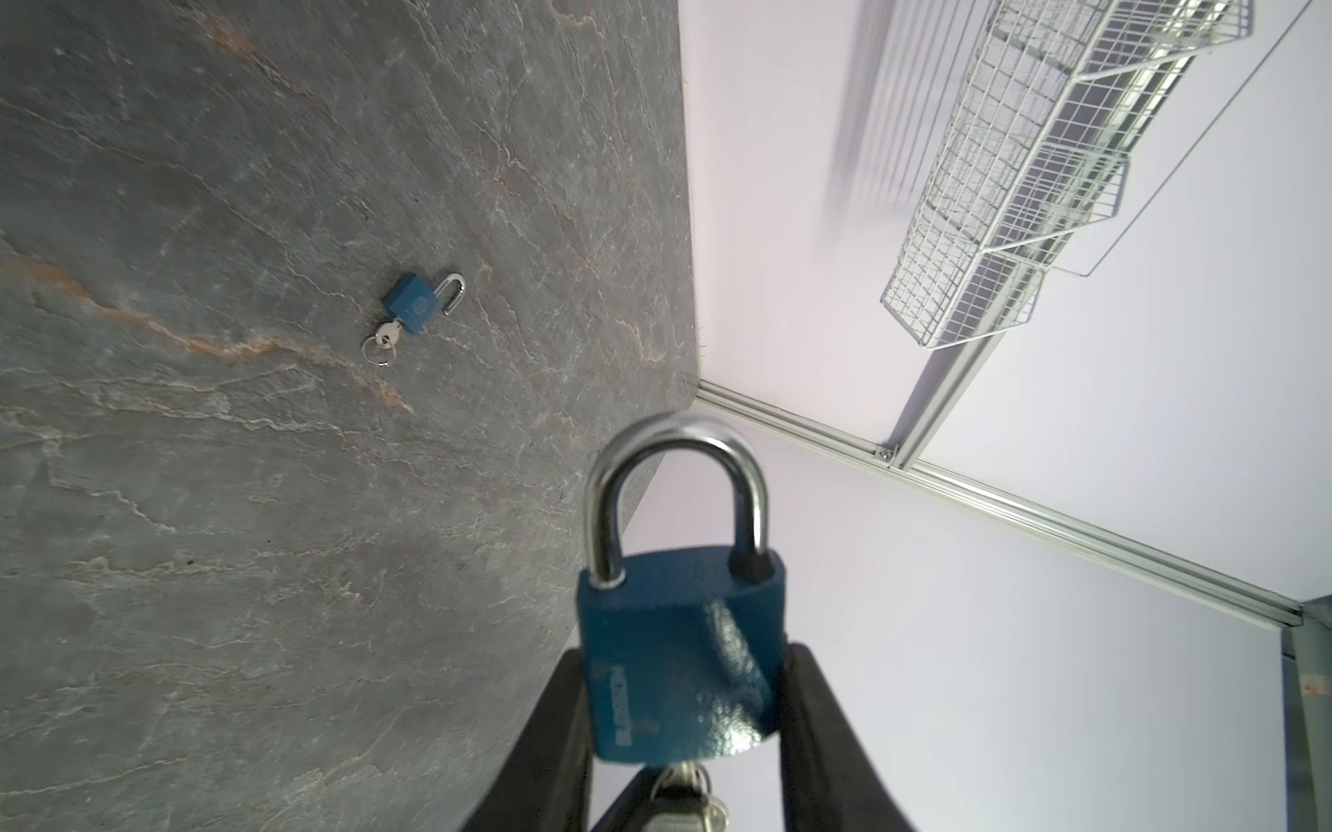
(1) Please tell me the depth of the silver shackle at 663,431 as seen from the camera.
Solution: 78 mm.
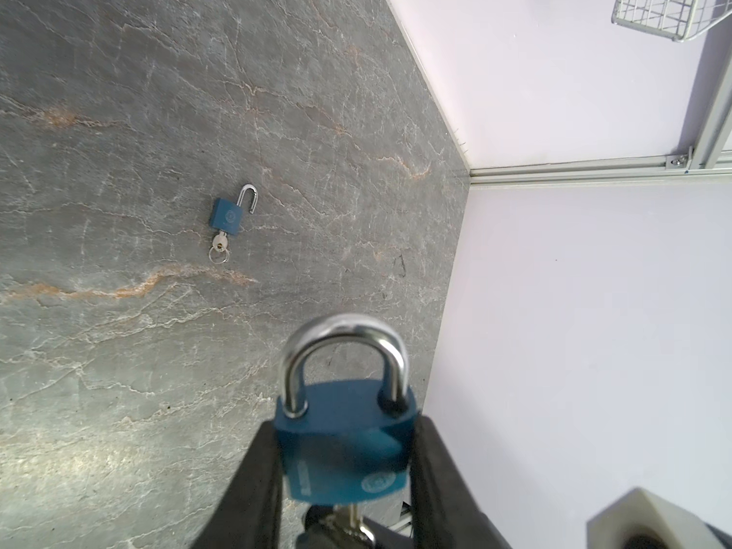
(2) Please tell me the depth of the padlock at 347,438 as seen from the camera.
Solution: 79 mm.
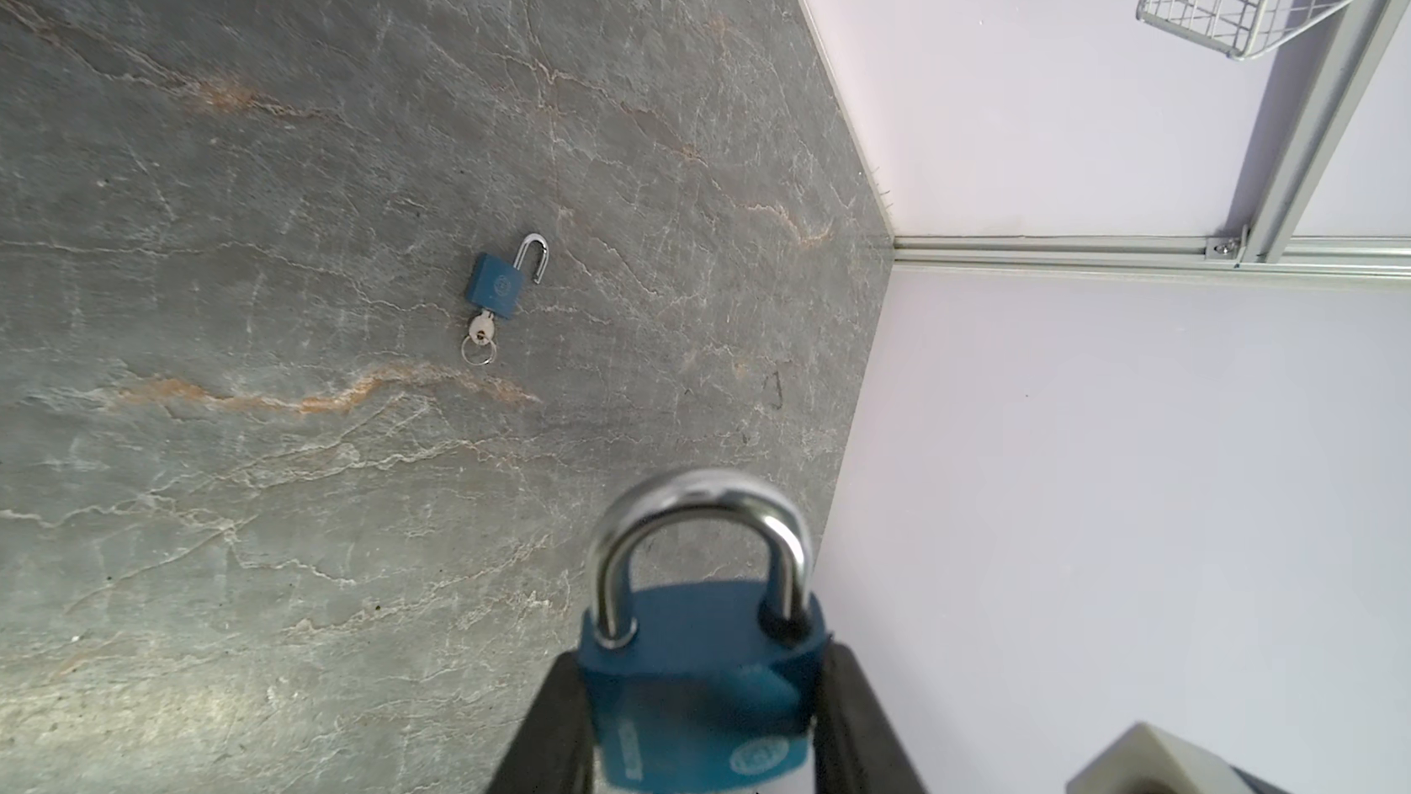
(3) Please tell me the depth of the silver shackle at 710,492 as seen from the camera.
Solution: 75 mm.
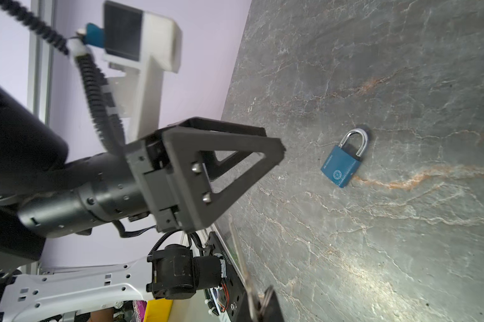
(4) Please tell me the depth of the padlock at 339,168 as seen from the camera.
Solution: 246 mm.
